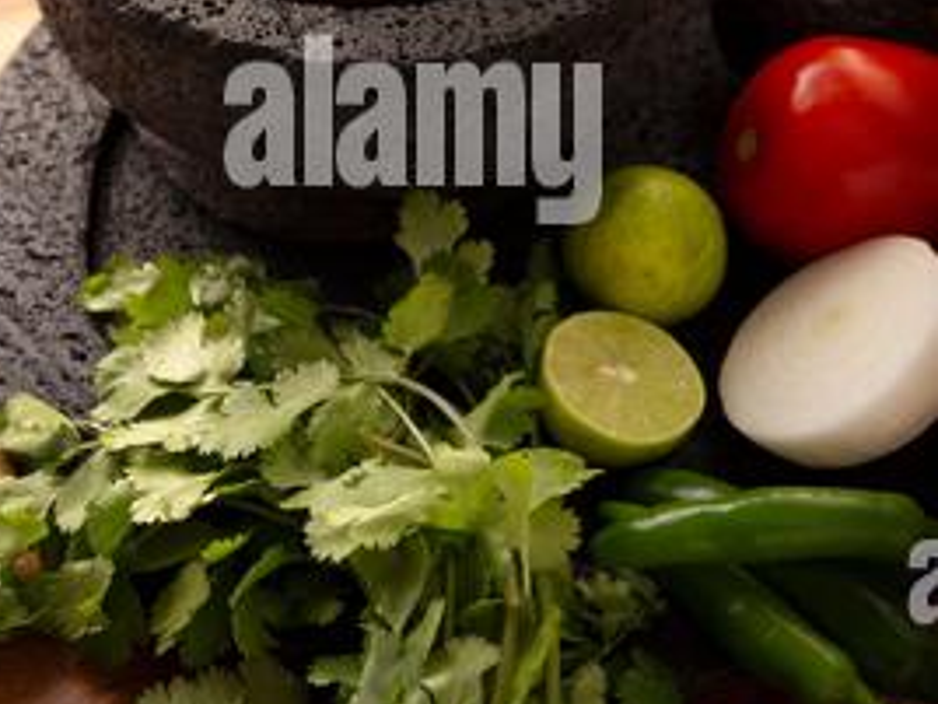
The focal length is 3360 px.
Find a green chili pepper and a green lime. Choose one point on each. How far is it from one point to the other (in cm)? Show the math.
Green chili pepper: pixel (768, 530), depth ~ 93.5 cm
Green lime: pixel (649, 246), depth ~ 100.7 cm
Offset in the image plane ~ 8.2 cm
Depth offset = 100.7 - 93.5 = 7.2 cm
Straight-line distance = sqrt(offset in the image plane**2 + depth offset**2) = sqrt(8.2**2 + 7.2**2) = 10.9 cm
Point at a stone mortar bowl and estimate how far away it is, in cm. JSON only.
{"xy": [211, 29], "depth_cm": 93.8}
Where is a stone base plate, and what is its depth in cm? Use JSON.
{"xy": [131, 208], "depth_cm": 105.0}
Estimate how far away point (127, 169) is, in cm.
106.1
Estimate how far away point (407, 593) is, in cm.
90.4
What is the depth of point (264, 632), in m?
0.929
